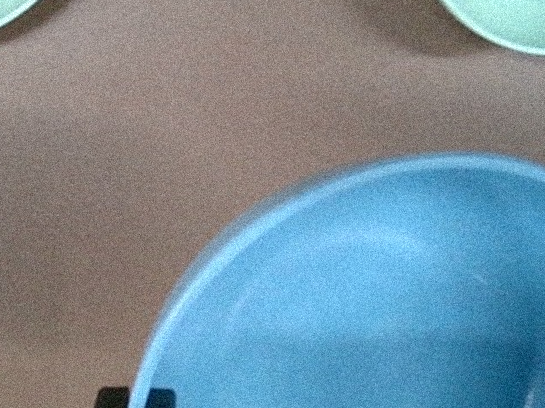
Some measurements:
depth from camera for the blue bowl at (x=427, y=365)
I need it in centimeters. Roughly 20.5 cm
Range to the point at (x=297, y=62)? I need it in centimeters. Roughly 37.2 cm
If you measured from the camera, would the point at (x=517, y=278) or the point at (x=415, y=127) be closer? The point at (x=517, y=278)
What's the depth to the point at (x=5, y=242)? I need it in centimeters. Roughly 38.2 cm
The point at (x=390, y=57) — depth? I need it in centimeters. Roughly 37.5 cm
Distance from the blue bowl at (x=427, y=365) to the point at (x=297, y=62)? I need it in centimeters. Roughly 21.2 cm
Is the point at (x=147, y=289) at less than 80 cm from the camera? Yes
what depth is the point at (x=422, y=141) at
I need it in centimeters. Roughly 38.6 cm
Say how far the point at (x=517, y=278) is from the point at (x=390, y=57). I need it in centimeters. Roughly 20.9 cm
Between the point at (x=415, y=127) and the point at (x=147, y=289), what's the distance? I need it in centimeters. Roughly 18.0 cm
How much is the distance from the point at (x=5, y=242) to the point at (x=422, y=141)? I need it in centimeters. Roughly 24.9 cm
